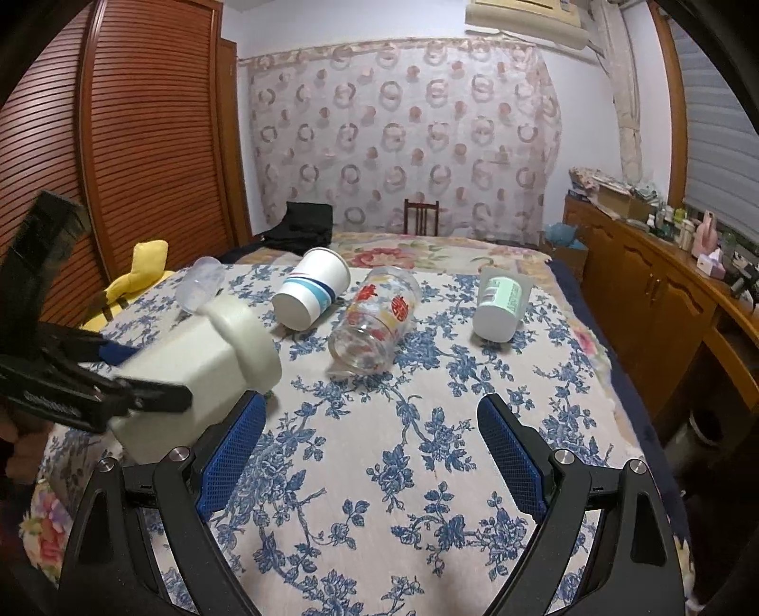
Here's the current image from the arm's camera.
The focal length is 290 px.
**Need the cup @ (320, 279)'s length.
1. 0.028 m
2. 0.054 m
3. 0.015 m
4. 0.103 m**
4.

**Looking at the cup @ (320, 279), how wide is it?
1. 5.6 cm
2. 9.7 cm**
1.

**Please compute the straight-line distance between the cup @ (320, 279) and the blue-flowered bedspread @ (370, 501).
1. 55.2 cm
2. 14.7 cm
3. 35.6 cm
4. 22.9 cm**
4.

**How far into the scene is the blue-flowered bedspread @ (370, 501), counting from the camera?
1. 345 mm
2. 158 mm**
2.

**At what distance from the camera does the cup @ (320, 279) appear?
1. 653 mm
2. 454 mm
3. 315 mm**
3.

